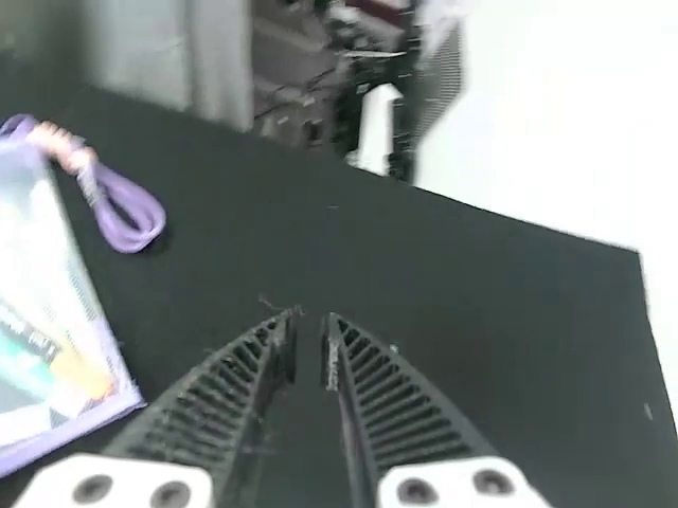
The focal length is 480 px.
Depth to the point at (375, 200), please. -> 0.449 m.
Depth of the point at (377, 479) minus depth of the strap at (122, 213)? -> -0.294 m.
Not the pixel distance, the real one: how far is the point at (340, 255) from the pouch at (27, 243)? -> 0.234 m.
